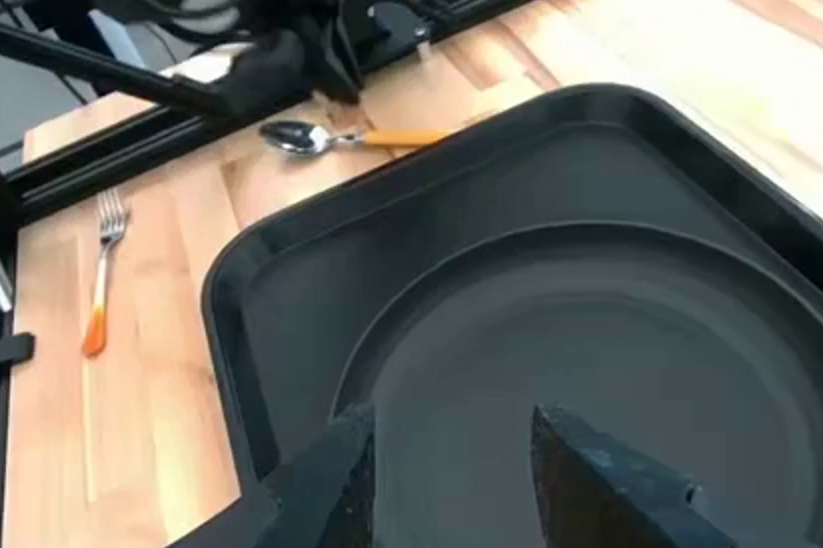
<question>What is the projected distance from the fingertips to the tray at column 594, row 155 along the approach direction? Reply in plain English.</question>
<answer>Along the tool axis, the tray at column 594, row 155 sits beyond the tool tip by 0.388 metres.</answer>
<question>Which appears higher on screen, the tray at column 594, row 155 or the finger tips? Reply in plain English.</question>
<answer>In the image, the tray at column 594, row 155 appears higher than the finger tips.</answer>
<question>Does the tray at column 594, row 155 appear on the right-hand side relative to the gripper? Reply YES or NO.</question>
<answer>YES</answer>
